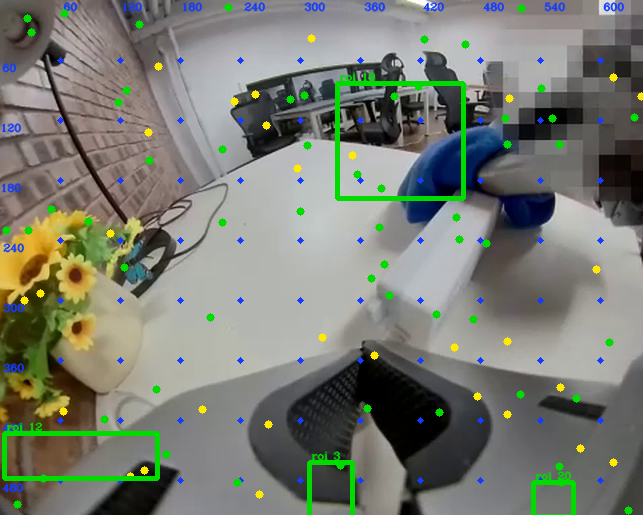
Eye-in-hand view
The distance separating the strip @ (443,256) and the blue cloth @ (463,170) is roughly 65 millimetres.
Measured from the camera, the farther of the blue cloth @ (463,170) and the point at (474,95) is the point at (474,95).
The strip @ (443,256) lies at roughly 91 millimetres from the camera.
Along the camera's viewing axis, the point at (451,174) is 111 millimetres out.
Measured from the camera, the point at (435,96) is 2775 millimetres away.
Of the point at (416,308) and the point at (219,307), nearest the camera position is the point at (416,308).
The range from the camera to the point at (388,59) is 1213 millimetres.
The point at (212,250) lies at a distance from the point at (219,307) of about 109 millimetres.
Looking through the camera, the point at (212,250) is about 268 millimetres away.
